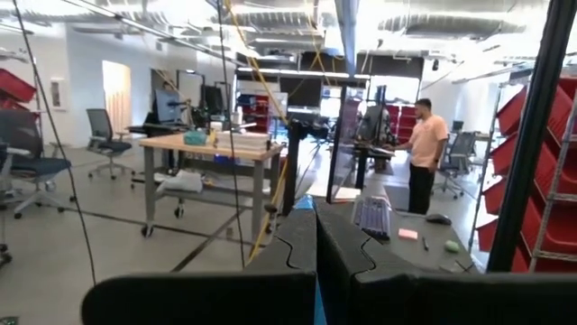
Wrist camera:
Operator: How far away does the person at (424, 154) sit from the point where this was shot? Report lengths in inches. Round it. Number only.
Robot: 134
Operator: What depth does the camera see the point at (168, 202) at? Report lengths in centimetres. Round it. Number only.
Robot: 389
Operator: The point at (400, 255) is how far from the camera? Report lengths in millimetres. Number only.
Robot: 1140
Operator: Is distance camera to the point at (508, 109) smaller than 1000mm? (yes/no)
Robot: no
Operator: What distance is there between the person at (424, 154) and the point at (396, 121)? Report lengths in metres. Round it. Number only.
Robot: 1.15
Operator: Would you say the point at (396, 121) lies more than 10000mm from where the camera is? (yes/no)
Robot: no
